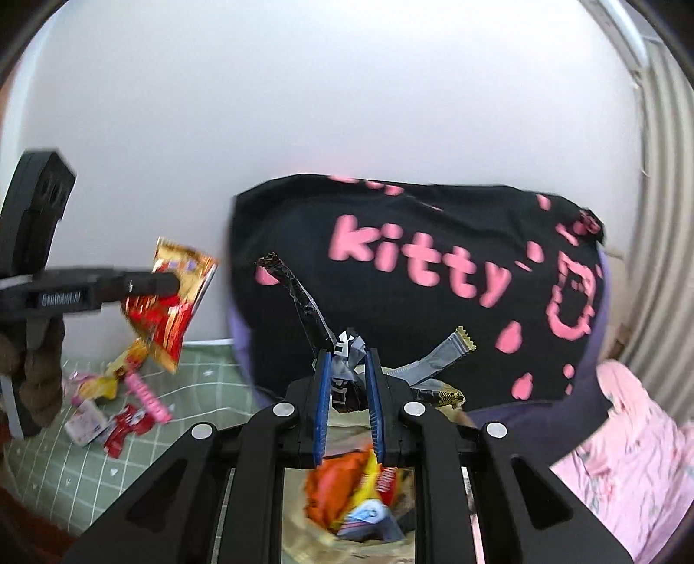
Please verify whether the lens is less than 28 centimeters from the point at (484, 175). No.
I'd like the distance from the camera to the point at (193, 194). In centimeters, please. Roughly 34.2 centimeters from the viewpoint.
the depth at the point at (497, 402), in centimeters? Around 49.4 centimeters.
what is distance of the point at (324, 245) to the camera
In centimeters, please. I'd say 34.6 centimeters.
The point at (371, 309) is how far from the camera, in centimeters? The depth is 34.4 centimeters.
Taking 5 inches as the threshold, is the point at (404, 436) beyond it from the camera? No.
